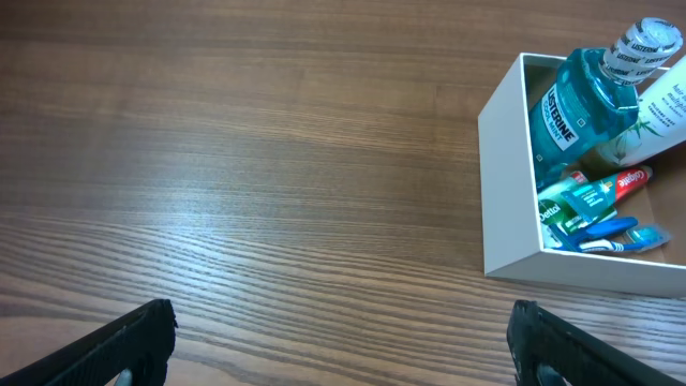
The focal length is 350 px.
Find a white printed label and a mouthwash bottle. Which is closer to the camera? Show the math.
White printed label: pixel (563, 134), depth ~ 29.8 cm
Mouthwash bottle: pixel (584, 112), depth ~ 26.9 cm
Compare the depths: 26.9 < 29.8
Closer to the camera: mouthwash bottle
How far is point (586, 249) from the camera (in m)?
0.320
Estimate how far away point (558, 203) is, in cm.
33.2
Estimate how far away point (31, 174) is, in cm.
37.0
